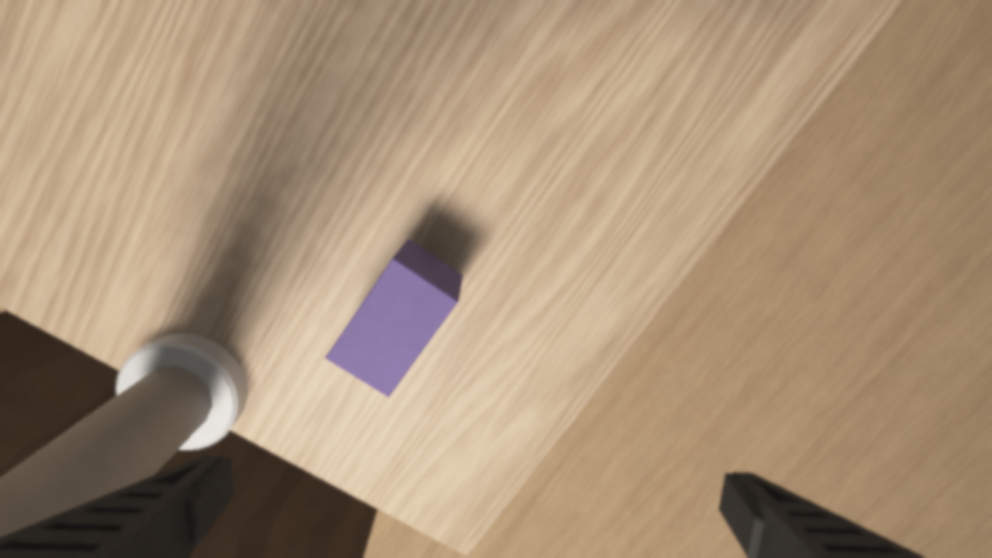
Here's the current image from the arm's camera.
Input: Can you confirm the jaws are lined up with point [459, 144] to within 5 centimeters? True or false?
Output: False
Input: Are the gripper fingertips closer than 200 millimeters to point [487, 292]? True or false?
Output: False
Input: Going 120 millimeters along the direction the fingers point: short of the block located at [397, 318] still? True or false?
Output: True
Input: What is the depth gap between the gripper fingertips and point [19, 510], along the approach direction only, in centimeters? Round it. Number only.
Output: 11
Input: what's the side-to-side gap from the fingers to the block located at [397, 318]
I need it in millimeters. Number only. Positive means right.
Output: -57
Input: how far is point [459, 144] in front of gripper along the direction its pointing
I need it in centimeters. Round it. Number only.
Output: 28
